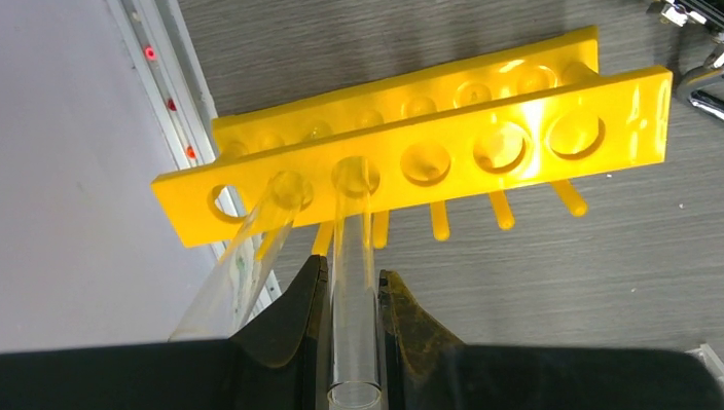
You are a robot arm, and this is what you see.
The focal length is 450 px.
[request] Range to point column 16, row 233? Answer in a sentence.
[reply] The depth is 0.22 m.
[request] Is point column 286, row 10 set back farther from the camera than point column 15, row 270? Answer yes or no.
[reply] yes
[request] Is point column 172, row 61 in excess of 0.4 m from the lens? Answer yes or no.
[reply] no
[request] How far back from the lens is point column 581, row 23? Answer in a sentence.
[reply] That's 0.24 m.
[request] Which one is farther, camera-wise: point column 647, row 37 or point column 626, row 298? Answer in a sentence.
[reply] I'd go with point column 626, row 298.
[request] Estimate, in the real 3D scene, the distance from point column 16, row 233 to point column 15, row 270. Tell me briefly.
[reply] Somewhere around 0.02 m.
